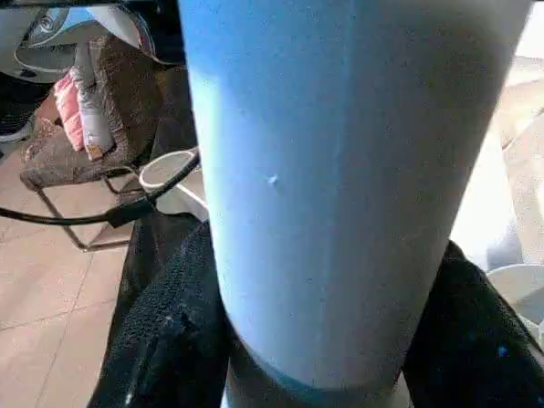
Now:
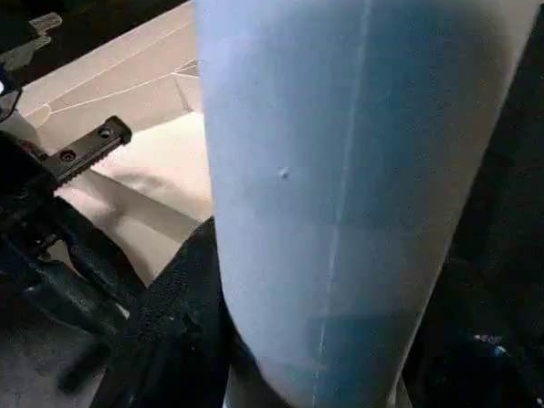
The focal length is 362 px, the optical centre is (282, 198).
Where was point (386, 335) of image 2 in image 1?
on the gripper
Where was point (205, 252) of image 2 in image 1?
on the gripper
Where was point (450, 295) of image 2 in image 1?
on the gripper
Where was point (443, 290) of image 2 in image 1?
on the gripper
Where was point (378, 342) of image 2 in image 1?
on the gripper
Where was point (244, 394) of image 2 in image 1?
on the gripper
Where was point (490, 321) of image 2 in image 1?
on the gripper
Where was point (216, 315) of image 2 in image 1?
on the gripper
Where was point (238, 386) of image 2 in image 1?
on the gripper
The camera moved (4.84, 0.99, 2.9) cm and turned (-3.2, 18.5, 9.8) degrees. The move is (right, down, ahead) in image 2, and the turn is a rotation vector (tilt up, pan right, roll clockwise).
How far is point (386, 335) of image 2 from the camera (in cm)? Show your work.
In image 1: it moves with the camera, so can't triangulate
Depth by eye: about 6.5 cm
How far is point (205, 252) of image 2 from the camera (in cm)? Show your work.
In image 1: it moves with the camera, so can't triangulate
Depth by eye: about 8.0 cm
